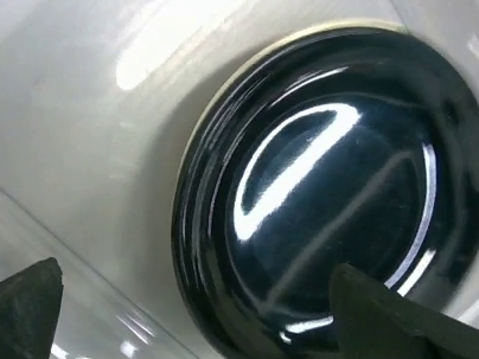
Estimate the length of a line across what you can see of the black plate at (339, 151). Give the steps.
True span ≈ 15.2 cm
Edge pixels: (184, 295), (474, 98)
Span in the image = √((474 − 184)² + (295 − 98)²) = 351 px
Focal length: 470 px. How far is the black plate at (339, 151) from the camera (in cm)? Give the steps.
Depth = focal length × true span / span in the image = 470 × 15.2 / 351 = 20.4 cm
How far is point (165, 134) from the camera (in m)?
0.193
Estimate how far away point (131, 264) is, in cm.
20.6
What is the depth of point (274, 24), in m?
0.192
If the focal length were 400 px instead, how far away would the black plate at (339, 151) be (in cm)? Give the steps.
Depth = focal length × true span / span in the image = 400 × 15.2 / 351 = 17.3 cm
